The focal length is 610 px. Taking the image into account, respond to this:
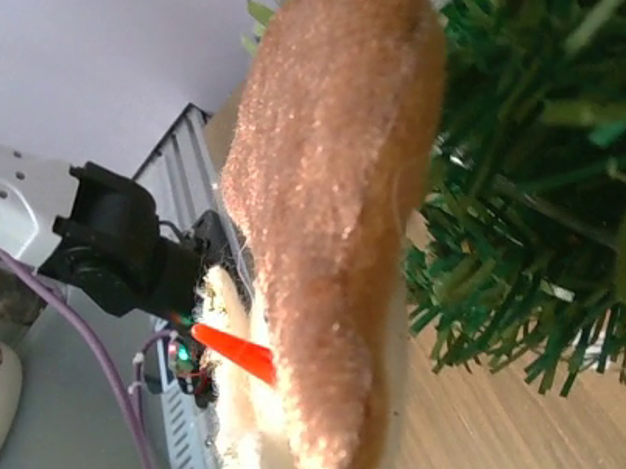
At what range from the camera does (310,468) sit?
0.060 meters

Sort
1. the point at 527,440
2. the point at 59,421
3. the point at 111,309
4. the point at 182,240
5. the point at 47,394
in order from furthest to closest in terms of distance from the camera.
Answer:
the point at 47,394 > the point at 59,421 > the point at 182,240 > the point at 111,309 > the point at 527,440

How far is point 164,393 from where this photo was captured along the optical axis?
1.696 feet

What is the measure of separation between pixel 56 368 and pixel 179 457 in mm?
333

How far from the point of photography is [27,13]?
645 mm

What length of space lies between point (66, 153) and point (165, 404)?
0.385 meters

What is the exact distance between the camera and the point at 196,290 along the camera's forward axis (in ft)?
1.615

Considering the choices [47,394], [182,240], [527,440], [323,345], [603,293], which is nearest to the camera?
[323,345]

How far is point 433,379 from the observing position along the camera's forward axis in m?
0.326

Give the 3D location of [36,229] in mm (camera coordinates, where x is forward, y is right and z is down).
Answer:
(397, -181, -3)

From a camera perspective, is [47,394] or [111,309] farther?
[47,394]

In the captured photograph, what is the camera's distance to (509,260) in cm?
11.1

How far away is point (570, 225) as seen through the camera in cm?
10.5

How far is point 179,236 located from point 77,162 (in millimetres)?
243

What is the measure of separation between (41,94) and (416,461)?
0.599 m

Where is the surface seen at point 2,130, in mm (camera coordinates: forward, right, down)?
(711, -360, -120)

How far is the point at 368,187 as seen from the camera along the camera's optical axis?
2.68 inches

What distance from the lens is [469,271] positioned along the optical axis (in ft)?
0.374

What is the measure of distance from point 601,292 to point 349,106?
2.65 inches

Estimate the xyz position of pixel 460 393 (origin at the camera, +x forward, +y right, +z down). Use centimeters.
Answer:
(31.0, 7.6, 8.2)

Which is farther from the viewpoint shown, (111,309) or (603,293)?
(111,309)

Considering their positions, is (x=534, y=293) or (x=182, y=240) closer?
(x=534, y=293)
